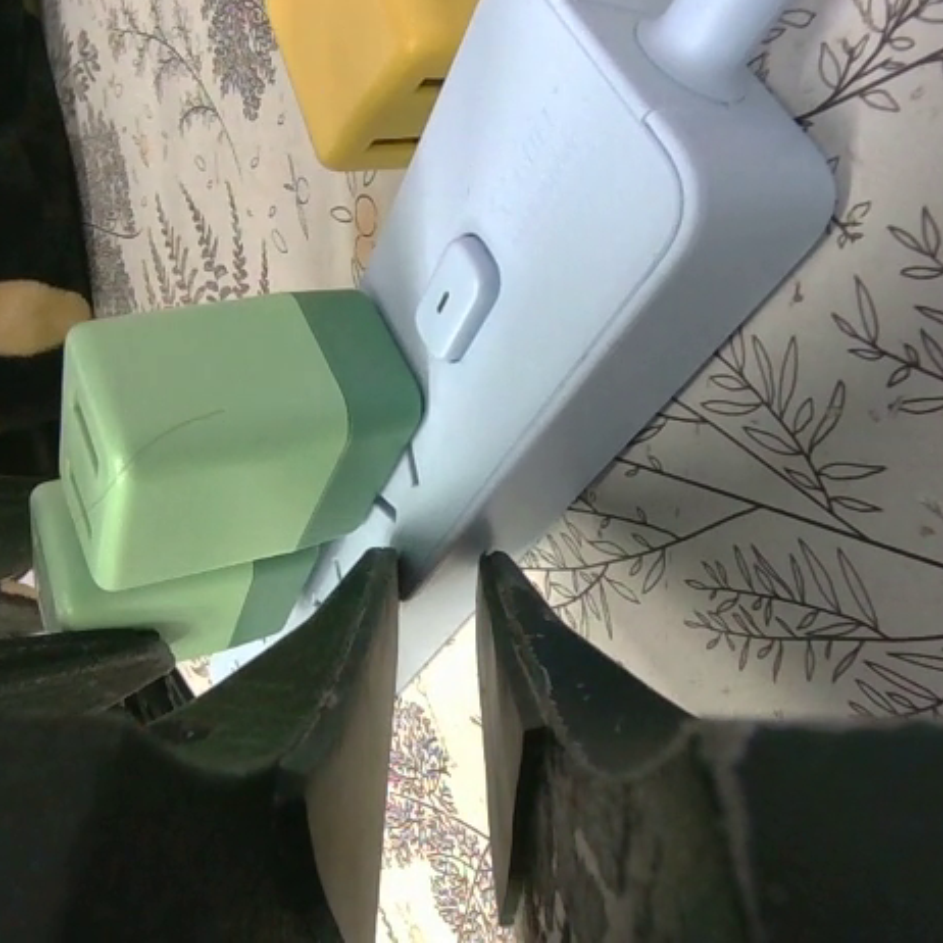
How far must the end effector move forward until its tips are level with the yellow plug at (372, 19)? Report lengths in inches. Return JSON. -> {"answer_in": 2}
